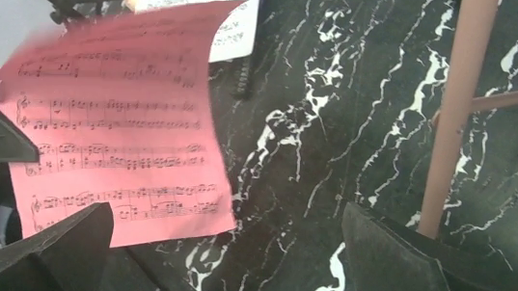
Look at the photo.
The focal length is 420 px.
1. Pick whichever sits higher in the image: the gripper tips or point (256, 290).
the gripper tips
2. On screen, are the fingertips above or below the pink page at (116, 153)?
below
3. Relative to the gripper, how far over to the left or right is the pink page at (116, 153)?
10.6 cm left
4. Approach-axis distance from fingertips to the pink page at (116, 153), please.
17.8 cm
